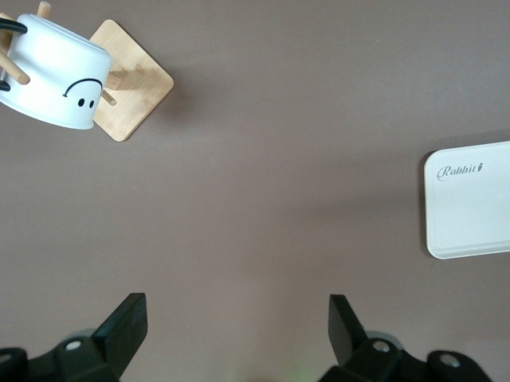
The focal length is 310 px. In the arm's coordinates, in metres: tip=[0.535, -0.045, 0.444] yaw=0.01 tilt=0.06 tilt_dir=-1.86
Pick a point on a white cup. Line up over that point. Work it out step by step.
White cup: pixel (66, 67)
Going straight down, the gripper lands at: (256, 192)
Error right in the image ≈ -0.178 m
Error up in the image ≈ 0.170 m
Image right, in the arm's axes = (cos(yaw), sin(yaw)) = (cos(0.01), sin(0.01)) = (1.000, 0.010)
Image up, in the arm's axes = (-sin(yaw), cos(yaw)) = (-0.010, 1.000)
Move = error right × image right + error up × image up = -0.178 × (1.000, 0.010) + 0.170 × (-0.010, 1.000) = (-0.180, 0.168) m
Goal = tip + move = (0.535, -0.045) + (-0.180, 0.168) = (0.355, 0.123) m
Length of the move = √((-0.180)² + 0.168²) = 0.246 m
Lined up already (within 0.02 m)? 0.246 ≥ 0.02, so no
